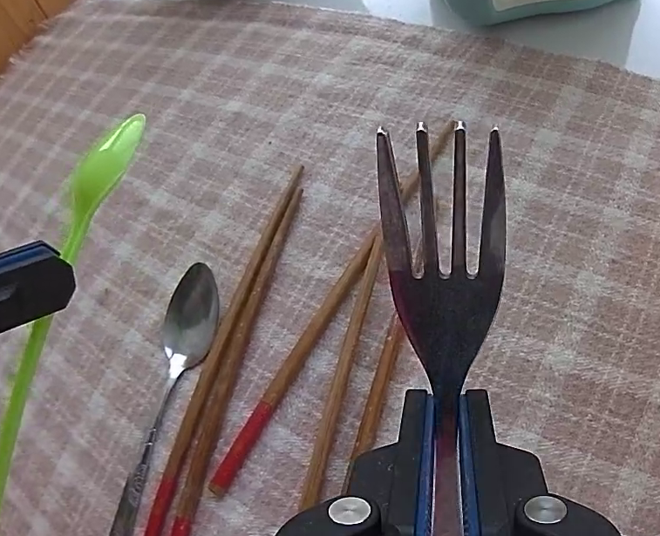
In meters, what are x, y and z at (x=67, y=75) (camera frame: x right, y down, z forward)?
(-0.257, -0.176, 0.444)

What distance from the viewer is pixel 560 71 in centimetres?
27.9

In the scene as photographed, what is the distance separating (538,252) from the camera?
9.07 inches

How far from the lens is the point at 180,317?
262 mm

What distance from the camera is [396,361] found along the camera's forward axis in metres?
0.226

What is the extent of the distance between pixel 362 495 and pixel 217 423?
15.7 centimetres

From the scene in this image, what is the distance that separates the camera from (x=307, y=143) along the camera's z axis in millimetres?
303

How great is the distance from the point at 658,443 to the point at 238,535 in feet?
0.586

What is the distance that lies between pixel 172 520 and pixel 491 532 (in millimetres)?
190

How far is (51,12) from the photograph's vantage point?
540mm

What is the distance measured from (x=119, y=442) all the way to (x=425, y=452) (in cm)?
20.1

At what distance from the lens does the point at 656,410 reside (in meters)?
0.181

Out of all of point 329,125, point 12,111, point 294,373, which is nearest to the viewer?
point 294,373

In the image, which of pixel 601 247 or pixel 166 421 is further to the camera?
pixel 166 421

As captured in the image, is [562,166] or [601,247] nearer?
[601,247]

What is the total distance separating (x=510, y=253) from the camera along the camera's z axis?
0.769ft

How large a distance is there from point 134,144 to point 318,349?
0.120 metres

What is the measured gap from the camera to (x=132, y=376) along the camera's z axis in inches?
10.33

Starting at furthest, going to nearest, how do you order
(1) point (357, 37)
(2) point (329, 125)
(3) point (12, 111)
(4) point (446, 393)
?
(3) point (12, 111), (1) point (357, 37), (2) point (329, 125), (4) point (446, 393)

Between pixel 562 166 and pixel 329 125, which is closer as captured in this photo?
pixel 562 166

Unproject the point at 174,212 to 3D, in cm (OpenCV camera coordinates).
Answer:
(-9.2, -3.2, 30.7)

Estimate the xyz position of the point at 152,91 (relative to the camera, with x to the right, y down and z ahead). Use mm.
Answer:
(-140, -131, 379)

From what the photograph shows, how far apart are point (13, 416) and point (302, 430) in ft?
0.394
